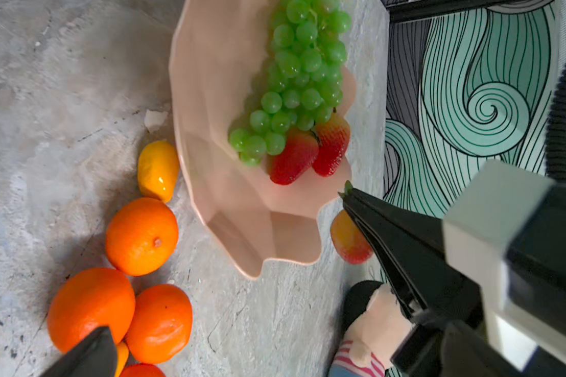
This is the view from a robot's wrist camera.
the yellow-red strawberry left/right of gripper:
Right.
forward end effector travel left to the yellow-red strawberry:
0.114 meters.
